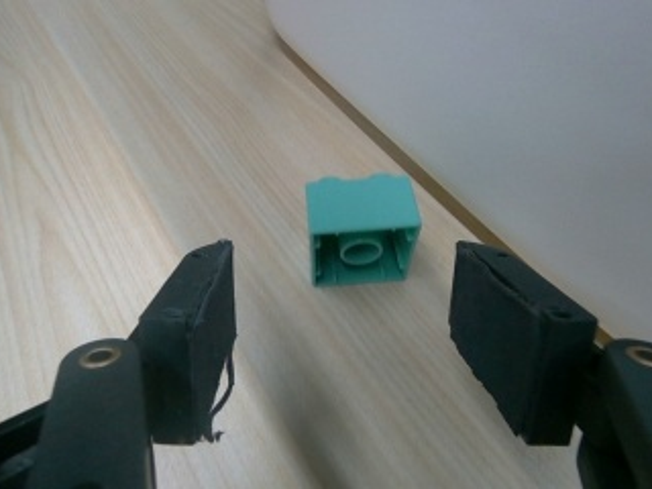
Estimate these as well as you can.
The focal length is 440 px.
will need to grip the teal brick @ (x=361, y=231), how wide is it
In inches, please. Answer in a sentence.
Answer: The span of the teal brick @ (x=361, y=231) from edge to edge is 1.2 in.
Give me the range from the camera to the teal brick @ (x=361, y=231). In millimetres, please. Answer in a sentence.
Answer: The distance between the lens and the teal brick @ (x=361, y=231) is 124 mm.
